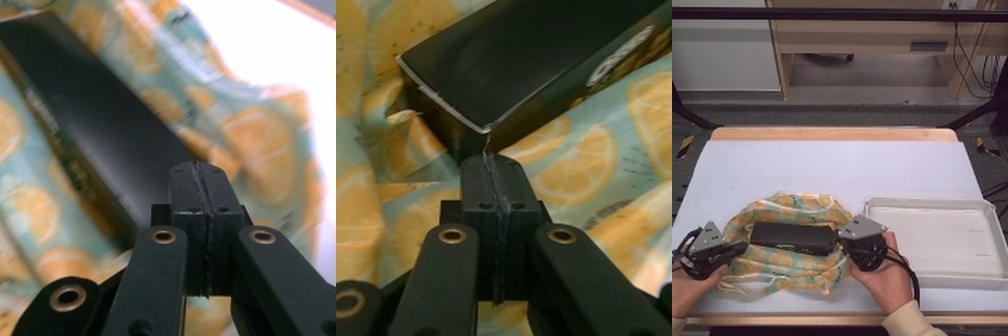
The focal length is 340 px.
In this picture, how far from the camera is the spot at (487, 190) (inches)? No need to be exact.
3 inches
In this picture, how far from the camera is the box at (541, 56) (inches)? No need to be exact.
5 inches
In this picture, how far from the camera is the spot at (432, 210) (inches)? No need to be exact.
4 inches
In this picture, how far from the camera is the spot at (413, 151) (inches)? No need to be exact.
5 inches
In this picture, how far from the camera is the spot at (663, 158) (inches)? No need to be exact.
5 inches
In this picture, how far from the camera is the spot at (375, 234) (inches)? No need to be exact.
3 inches
Give me the depth of the spot at (364, 23). Measure in inches. No need to be exact.
5 inches
At what distance from the camera does the spot at (517, 19) appear (inches)? No need to be exact.
5 inches
